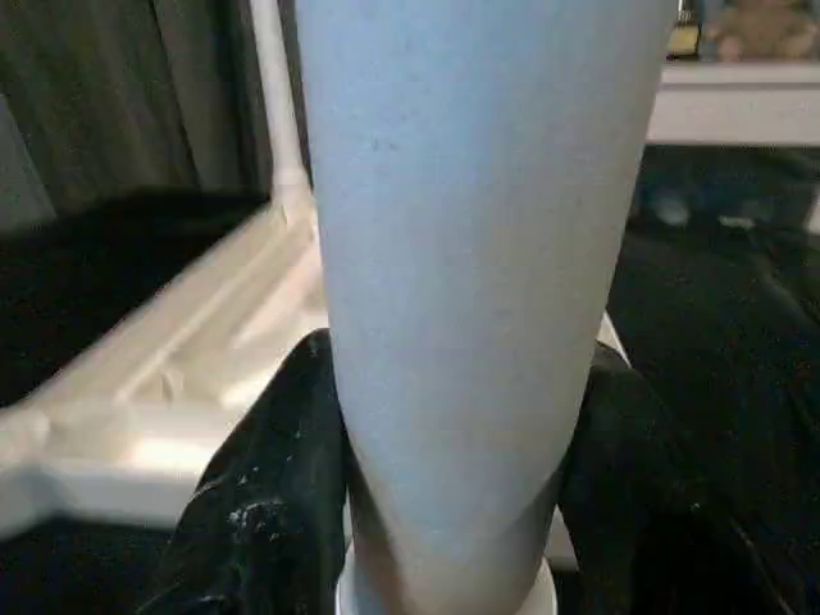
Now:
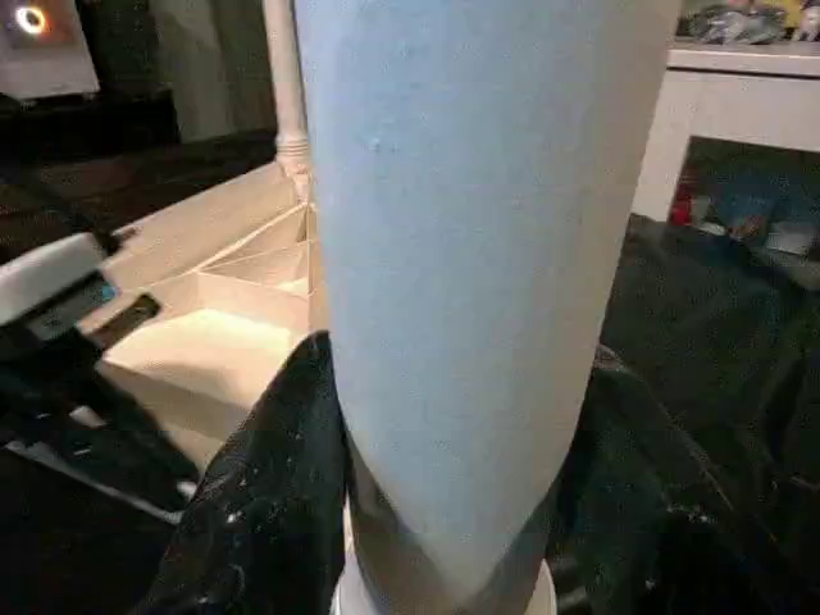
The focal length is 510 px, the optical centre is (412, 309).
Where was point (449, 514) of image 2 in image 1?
moved
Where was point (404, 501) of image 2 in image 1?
moved
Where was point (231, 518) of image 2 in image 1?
on the gripper
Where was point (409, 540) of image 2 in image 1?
moved
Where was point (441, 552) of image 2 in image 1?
moved
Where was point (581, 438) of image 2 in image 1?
on the gripper
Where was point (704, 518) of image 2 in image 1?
on the gripper
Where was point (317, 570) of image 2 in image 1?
on the gripper
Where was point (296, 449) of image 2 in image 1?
on the gripper
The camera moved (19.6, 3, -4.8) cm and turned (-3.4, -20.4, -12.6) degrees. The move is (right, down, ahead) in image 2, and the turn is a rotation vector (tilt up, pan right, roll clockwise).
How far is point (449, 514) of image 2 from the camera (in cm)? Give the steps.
Same point in image 1: it moved, so can't triangulate
Depth by eye: about 6.8 cm
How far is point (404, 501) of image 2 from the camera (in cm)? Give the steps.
Same point in image 1: it moved, so can't triangulate
Depth by eye: about 6.9 cm
